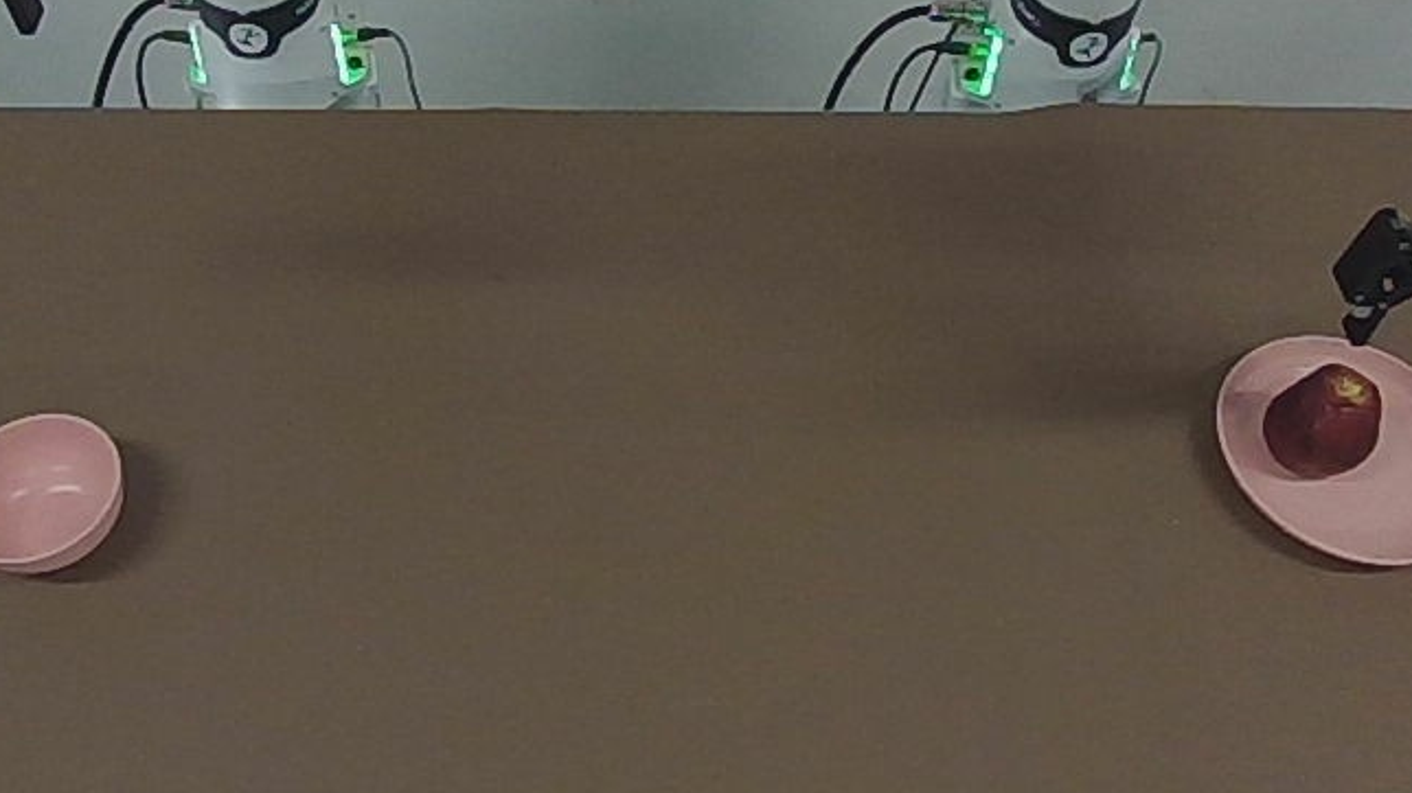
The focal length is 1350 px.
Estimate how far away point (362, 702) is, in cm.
90.4
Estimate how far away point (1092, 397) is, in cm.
106.0
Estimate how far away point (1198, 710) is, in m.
0.906
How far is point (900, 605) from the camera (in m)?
0.952
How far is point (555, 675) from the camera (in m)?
0.919
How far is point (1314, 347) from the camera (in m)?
1.069
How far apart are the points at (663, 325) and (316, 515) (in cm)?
31.4
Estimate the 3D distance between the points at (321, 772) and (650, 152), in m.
0.606
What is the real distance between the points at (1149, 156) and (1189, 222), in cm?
8.0
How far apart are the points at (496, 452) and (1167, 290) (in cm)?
56.8
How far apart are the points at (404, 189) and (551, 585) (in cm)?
40.7
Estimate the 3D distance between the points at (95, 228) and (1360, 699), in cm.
103.9
